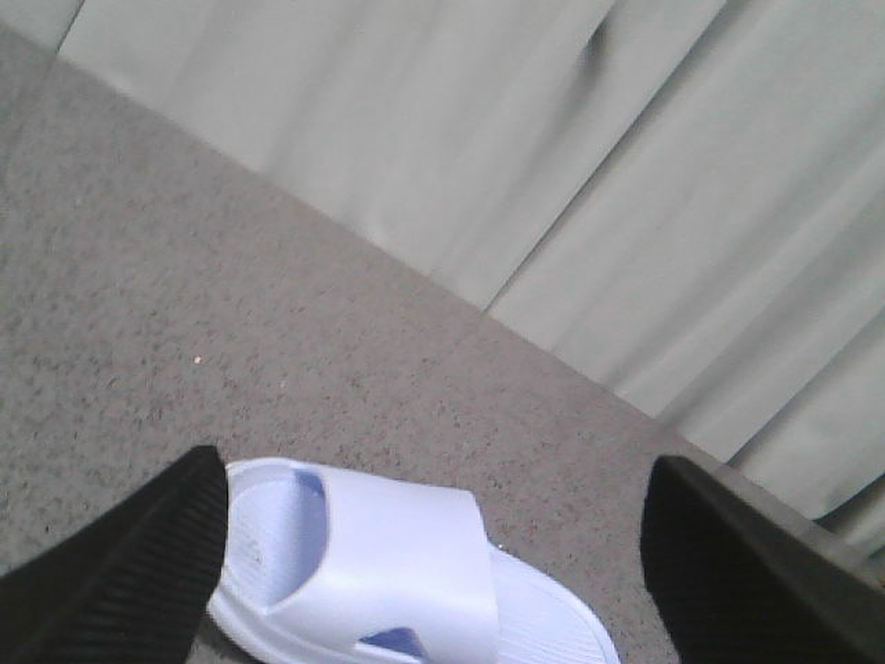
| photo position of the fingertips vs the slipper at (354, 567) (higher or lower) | higher |
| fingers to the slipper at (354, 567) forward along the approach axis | 0.118 m |
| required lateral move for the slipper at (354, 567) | left |
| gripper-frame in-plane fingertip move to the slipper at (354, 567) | left by 0.033 m, down by 0.119 m |
